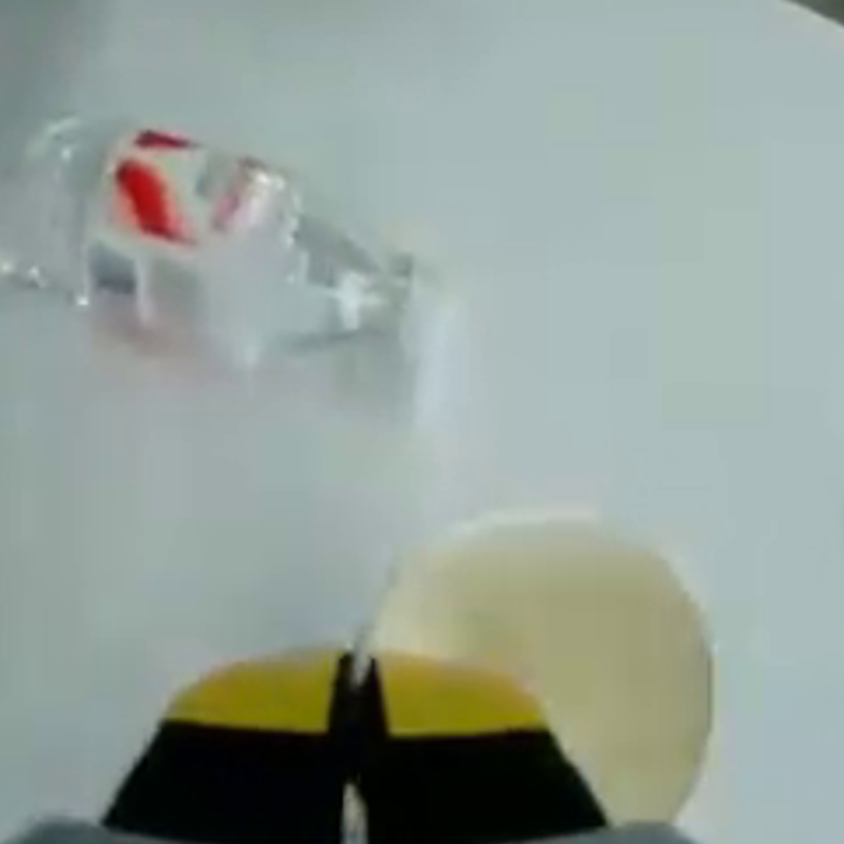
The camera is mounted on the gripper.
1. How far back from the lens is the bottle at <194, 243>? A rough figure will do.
~8 inches
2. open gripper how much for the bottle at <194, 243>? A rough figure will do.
~2 inches
